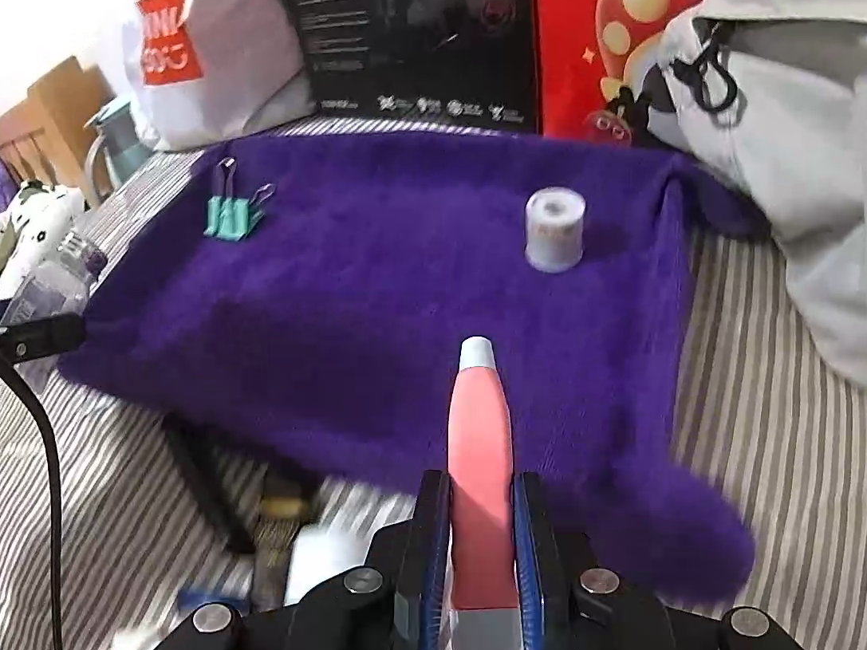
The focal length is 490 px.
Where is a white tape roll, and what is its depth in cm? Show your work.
Position in the image: (553, 212)
Edge pixels: (555, 187), (555, 272)
Apparent size = 272 - 187 = 85 px
True size ≈ 4.4 cm
Depth = focal length · true size / apparent size = 490 · 4.4 / 85 = 25.4 cm
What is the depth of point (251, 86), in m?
0.35
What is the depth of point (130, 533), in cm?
18.8
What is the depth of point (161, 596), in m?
0.17
